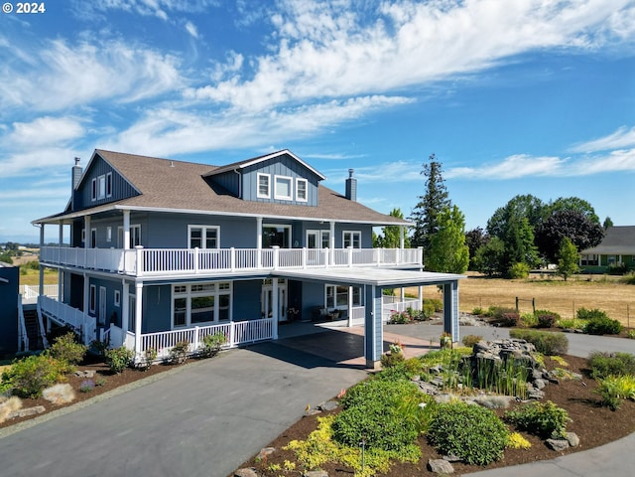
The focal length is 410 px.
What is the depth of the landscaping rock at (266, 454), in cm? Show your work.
Edges: (257, 459), (273, 447)
Actual size ≈ 39.4 cm
Size in pixels = √((273 − 257)² + (459 − 447)²) = 20 px
Depth = focal length × actual size ÷ size in pixels = 410 × 39.4 ÷ 20 = 807.7 cm
